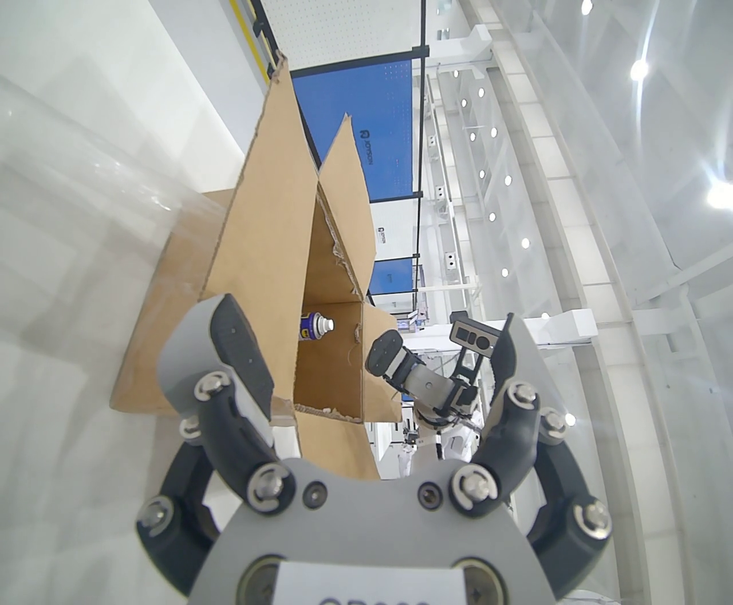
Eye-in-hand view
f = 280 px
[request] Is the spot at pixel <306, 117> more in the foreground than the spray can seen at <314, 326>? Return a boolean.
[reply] False
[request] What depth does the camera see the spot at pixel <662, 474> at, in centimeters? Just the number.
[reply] 395.2
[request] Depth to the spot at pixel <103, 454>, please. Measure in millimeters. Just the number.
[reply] 203
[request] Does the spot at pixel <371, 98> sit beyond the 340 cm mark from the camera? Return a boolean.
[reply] False
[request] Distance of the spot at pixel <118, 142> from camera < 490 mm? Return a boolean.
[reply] True
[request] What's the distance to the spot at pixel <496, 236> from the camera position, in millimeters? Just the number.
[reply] 7562
